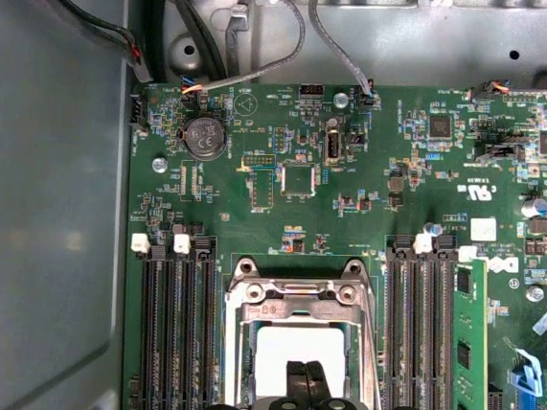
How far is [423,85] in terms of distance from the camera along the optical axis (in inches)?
7.85

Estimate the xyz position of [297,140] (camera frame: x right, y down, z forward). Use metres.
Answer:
(0.013, -0.034, 0.199)

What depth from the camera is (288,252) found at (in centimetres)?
19.5

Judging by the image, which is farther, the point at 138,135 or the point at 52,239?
the point at 138,135

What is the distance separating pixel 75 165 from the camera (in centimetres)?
15.5

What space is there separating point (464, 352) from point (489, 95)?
12.7cm

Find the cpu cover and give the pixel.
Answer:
[301,291]

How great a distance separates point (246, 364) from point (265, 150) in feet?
0.36

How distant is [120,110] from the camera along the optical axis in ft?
0.64

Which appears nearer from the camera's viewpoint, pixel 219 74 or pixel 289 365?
pixel 289 365

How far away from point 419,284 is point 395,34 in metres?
0.14

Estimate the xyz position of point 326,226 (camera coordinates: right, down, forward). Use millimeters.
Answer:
(27, 11, 195)

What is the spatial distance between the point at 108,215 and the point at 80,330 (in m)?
0.05

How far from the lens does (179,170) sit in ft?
0.66

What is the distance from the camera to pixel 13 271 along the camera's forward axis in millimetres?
119

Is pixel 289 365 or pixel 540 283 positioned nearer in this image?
pixel 289 365

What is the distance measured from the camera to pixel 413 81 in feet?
0.70

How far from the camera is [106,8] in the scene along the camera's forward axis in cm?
17.8
